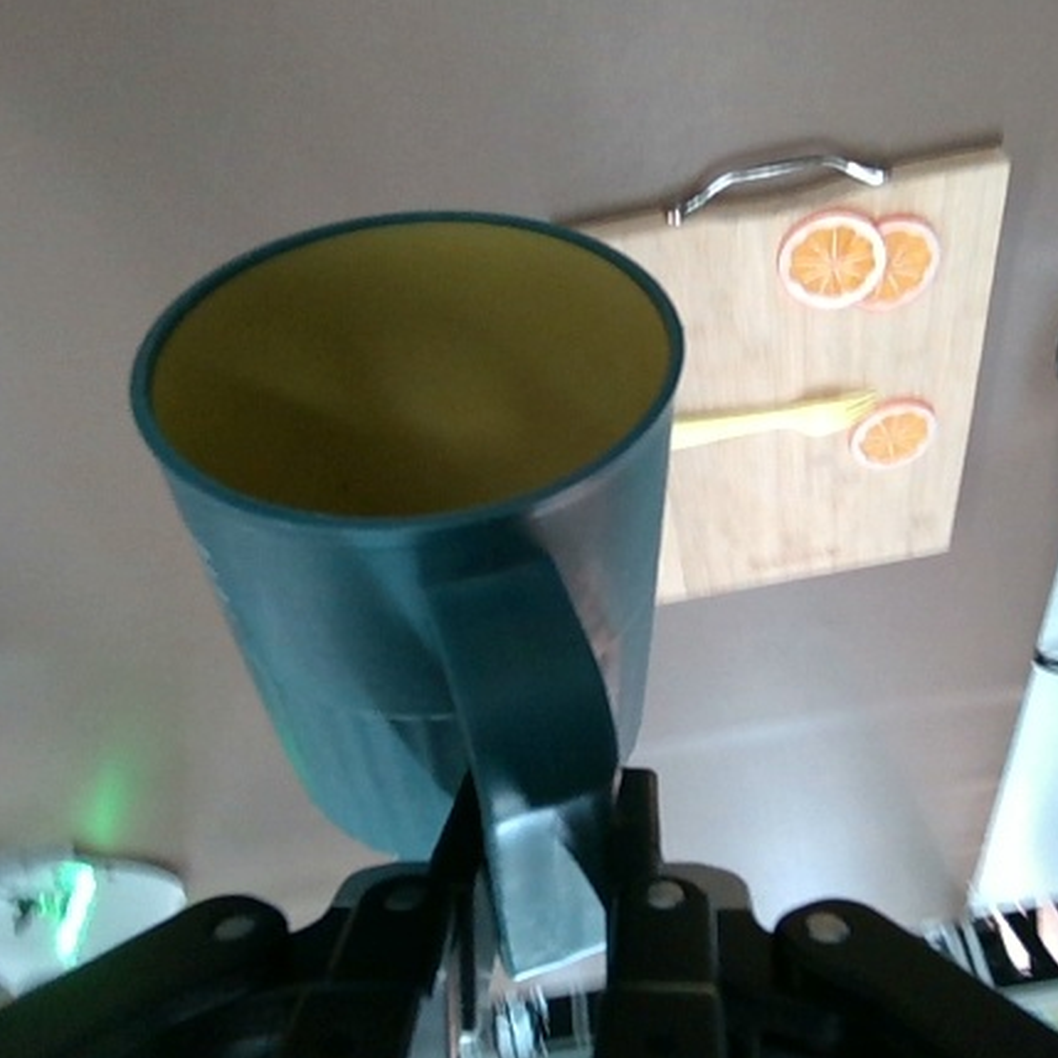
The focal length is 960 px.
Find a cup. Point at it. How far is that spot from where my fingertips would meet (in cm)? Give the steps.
Where the fingertips would meet: pixel (557, 860), depth ≈ 16.4 cm
Cup: pixel (403, 415), depth ≈ 18.3 cm
Forward = object depth − fingertip depth = 18.3 − 16.4 = 1.9 cm
Right of the fingertips ≈ -3.1 cm
Down from the fingertips ≈ -7.8 cm
Straight-line distance = √(forward² + right² + down²) = √(1.9² + (-3.1)² + (-7.8)²) = 8.6 cm
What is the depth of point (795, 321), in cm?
55.1
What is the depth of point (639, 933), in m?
0.11
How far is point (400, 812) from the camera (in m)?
0.15
